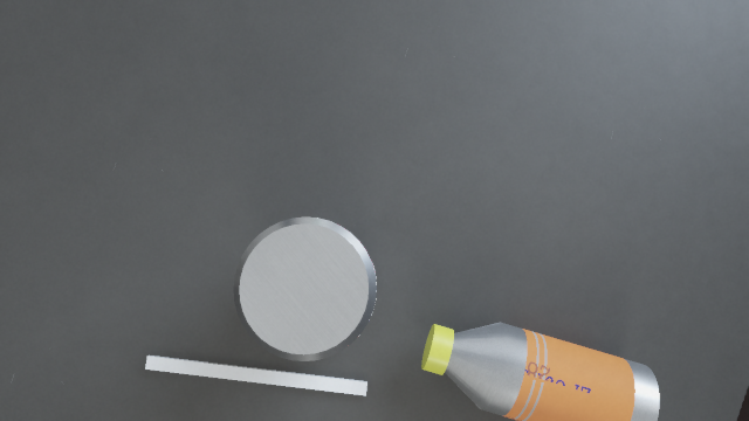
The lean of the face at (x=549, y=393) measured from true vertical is 84°.
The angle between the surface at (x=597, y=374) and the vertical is 57°.
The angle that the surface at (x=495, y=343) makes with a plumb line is 43°.
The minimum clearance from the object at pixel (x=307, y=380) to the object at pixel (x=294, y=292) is 0.027 m.
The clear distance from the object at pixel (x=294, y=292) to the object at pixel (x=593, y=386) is 0.042 m.
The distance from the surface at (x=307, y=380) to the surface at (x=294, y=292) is 0.125 m.
